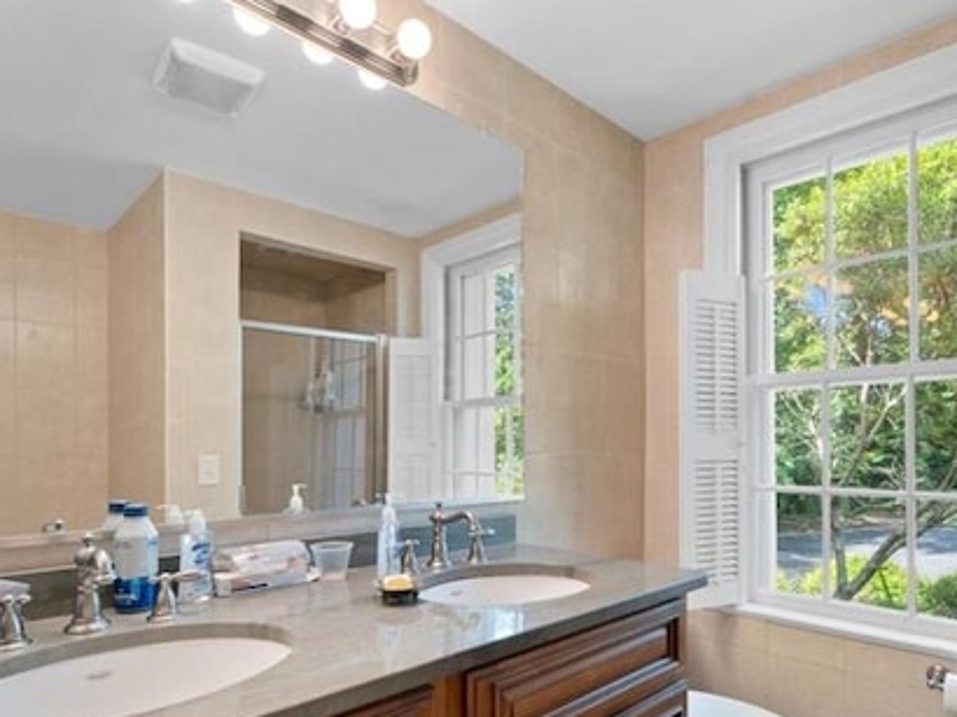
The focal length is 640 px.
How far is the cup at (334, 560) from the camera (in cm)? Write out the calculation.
Edges: (309, 548), (353, 548)
True span ≈ 9.9 cm
Apparent span = 353 − 309 = 44 px
Depth = focal length × true span / apparent span = 640 × 9.9 / 44 = 144.0 cm
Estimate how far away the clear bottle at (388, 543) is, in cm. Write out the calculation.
Edges: (385, 493), (384, 583)
True span ≈ 20.5 cm
Apparent span = √((385 − 384)² + (583 − 493)²) = 90 px
Depth = focal length × true span / apparent span = 640 × 20.5 / 90 = 145.8 cm
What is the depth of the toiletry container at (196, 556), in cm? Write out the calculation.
Edges: (194, 509), (196, 603)
True span ≈ 17.9 cm
Apparent span = √((196 − 194)² + (603 − 509)²) = 94 px
Depth = focal length × true span / apparent span = 640 × 17.9 / 94 = 121.9 cm
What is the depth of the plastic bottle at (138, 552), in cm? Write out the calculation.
Edges: (137, 503), (134, 613)
True span ≈ 19.3 cm
Apparent span = √((137 − 134)² + (613 − 503)²) = 110 px
Depth = focal length × true span / apparent span = 640 × 19.3 / 110 = 112.3 cm
